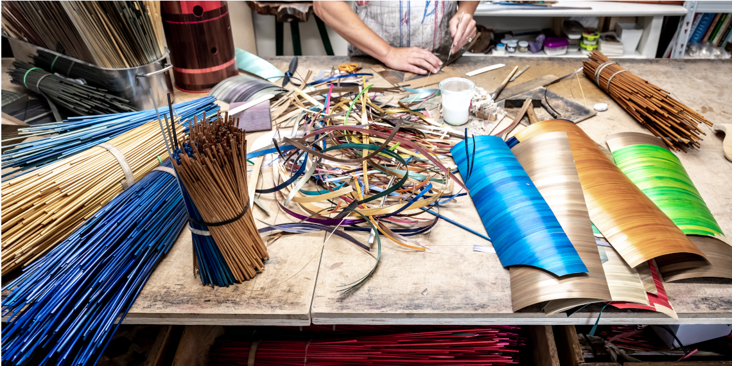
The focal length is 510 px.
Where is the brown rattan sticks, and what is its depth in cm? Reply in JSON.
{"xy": [223, 193], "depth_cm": 68.2}
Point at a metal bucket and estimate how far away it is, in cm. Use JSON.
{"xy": [115, 77], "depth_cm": 110.5}
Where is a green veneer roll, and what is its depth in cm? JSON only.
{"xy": [667, 187], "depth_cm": 88.2}
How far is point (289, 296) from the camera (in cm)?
76.0
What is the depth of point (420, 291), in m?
0.765
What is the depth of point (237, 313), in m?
0.739
